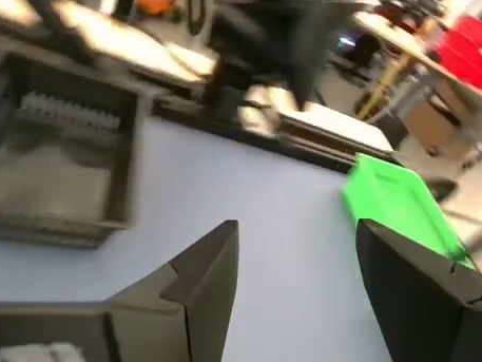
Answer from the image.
fingertip plane to the black basket located at <35, 155>: 153 mm.
side shift to align with the black basket located at <35, 155>: 186 mm to the left.
